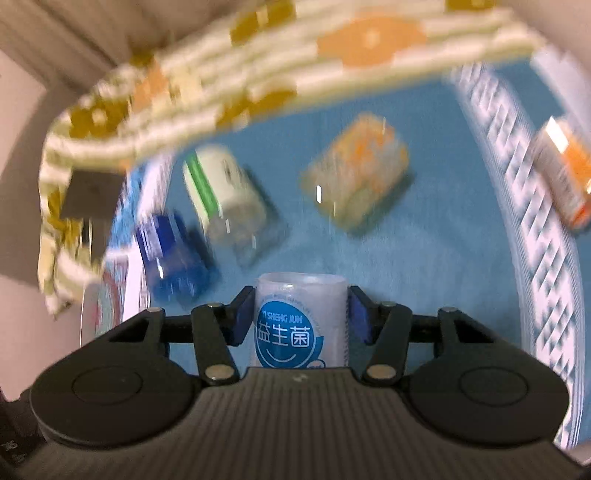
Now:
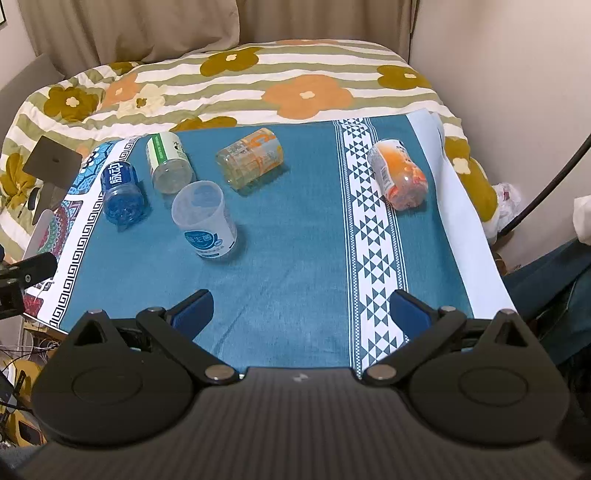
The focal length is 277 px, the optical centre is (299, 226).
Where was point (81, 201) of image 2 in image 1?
[127, 259]
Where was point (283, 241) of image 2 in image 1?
hidden
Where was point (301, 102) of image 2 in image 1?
[366, 48]
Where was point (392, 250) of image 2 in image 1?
[572, 296]
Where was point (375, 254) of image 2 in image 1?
[554, 307]
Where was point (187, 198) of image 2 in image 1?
hidden
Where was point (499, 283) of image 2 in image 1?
out of view
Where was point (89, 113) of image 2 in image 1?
[121, 120]
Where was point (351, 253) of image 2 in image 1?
[529, 315]
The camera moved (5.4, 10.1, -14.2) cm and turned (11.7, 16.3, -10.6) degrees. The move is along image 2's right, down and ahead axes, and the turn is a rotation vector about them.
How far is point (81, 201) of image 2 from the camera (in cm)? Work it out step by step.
In image 1: (127, 259)
Lens distortion: too large to triangulate
Depth by eye ≈ 39.1 cm
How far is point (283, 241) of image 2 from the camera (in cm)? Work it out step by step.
In image 1: hidden, so can't triangulate
Depth by eye ≈ 33.3 cm
